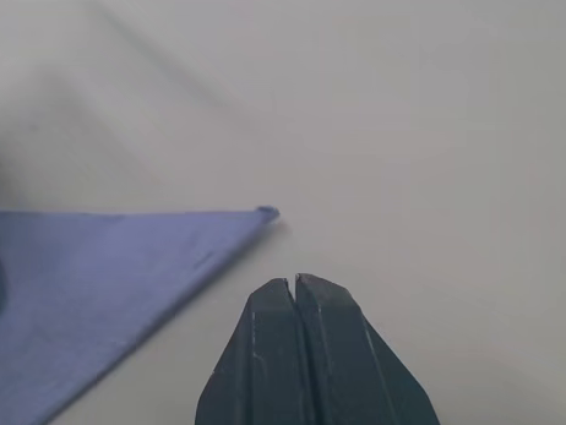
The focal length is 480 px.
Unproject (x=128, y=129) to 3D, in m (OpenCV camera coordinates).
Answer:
(-0.049, -0.026, 0.149)

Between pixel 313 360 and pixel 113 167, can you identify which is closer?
pixel 313 360

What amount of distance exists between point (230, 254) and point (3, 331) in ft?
0.17

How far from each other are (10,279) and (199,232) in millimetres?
45

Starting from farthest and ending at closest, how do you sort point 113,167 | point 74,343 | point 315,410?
point 113,167
point 74,343
point 315,410

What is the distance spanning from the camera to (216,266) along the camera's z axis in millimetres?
107

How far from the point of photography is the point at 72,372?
0.306 feet

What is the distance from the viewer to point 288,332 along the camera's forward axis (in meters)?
0.07

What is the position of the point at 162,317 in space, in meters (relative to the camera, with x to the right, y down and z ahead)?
(-0.026, 0.023, 0.101)

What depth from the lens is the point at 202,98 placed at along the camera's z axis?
0.16 metres

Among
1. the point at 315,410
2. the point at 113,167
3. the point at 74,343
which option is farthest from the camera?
the point at 113,167

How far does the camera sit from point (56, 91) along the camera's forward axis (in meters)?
0.16

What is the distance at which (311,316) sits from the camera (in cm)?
7.4

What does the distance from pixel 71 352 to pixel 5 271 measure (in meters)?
0.03

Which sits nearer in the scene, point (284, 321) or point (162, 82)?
point (284, 321)

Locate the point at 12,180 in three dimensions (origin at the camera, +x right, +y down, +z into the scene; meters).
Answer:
(-0.078, -0.009, 0.133)

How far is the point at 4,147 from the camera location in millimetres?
144

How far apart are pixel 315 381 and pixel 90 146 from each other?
0.360ft

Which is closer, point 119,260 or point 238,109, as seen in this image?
point 119,260

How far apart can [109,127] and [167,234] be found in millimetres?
56

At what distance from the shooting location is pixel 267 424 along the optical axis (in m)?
0.06

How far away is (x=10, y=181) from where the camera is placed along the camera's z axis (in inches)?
5.23
